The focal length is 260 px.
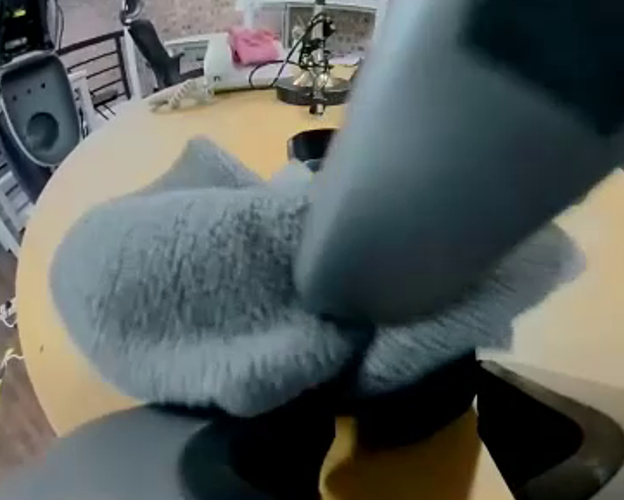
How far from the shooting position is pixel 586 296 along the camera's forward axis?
11.8cm

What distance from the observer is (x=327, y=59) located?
1.231 ft

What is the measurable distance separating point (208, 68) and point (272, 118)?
213 millimetres

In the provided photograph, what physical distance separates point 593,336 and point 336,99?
43.4 centimetres

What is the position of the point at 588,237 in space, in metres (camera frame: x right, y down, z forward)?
(0.259, -0.009, 0.156)

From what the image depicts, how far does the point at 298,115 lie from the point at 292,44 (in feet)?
8.071

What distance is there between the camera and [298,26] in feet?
6.503

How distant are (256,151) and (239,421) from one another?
262 mm

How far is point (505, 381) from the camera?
0.151ft

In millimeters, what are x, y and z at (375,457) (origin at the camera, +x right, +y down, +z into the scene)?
(19, 83, 87)

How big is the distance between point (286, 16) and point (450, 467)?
2.936 m

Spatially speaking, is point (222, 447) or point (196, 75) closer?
point (222, 447)

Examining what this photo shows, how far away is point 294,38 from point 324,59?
233.9cm

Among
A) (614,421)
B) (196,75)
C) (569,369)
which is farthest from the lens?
(196,75)

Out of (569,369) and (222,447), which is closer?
(222,447)

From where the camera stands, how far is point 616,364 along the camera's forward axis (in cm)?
8.3

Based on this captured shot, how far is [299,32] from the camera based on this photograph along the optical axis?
198.6 centimetres

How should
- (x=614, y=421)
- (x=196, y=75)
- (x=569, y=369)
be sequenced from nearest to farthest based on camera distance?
(x=614, y=421) < (x=569, y=369) < (x=196, y=75)

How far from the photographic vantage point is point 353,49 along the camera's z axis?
6.442 ft

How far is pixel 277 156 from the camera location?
0.855ft

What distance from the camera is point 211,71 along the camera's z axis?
0.419m

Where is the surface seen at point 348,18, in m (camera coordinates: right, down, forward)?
(0.160, -1.990, 1.802)
